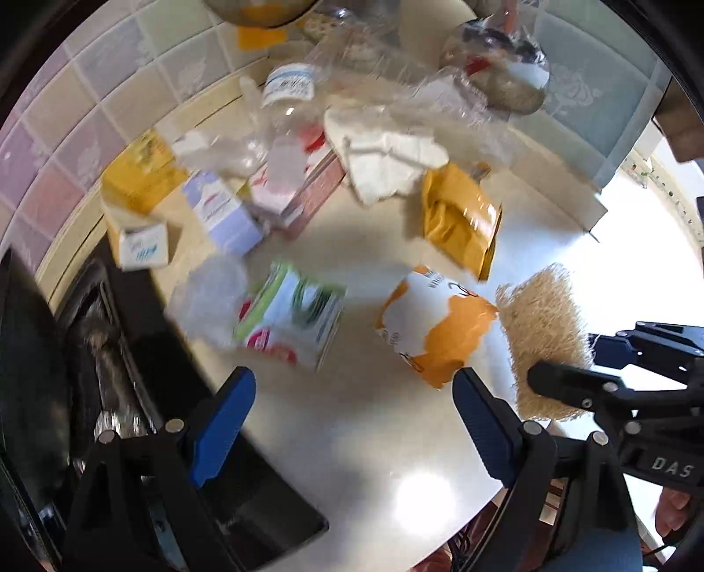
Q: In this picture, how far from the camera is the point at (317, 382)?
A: It's 0.167m away.
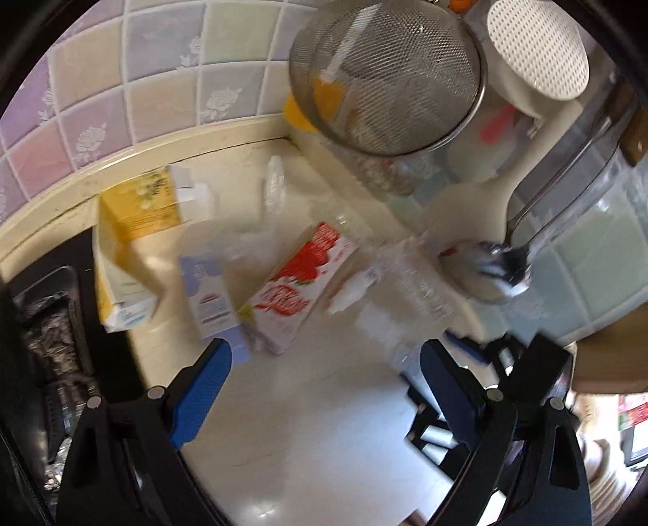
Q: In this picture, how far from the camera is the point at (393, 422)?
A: It's 0.215m away.
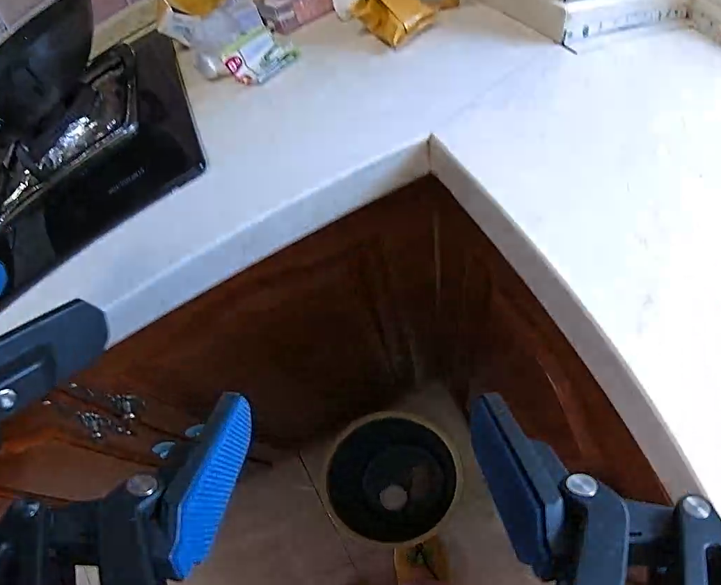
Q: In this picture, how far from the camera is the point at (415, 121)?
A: It's 0.285m away.
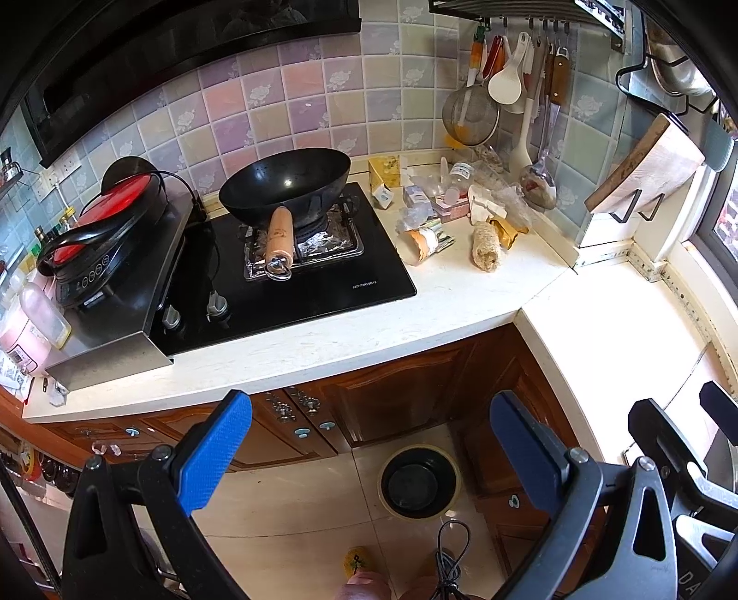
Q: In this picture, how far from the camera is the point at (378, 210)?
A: It's 0.577m away.
